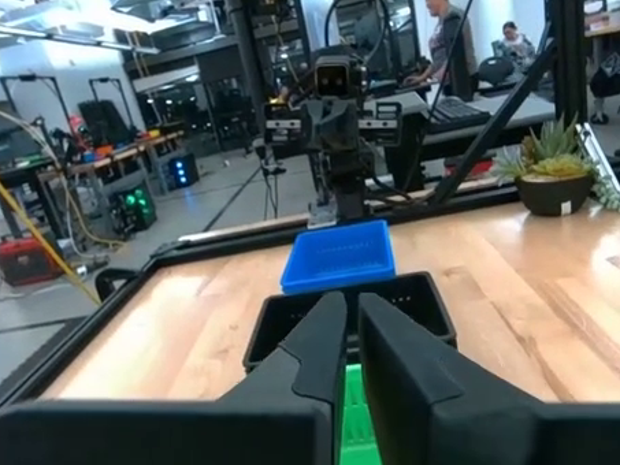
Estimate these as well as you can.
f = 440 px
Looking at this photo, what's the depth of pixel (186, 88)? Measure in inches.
Approximately 191.5 in
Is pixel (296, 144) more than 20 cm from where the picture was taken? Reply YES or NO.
YES
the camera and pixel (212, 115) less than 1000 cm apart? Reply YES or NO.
YES
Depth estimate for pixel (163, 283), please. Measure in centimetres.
Approximately 71.7 cm
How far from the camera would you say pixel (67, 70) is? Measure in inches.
Approximately 186.5 in
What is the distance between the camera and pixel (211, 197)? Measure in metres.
Approximately 5.050 m
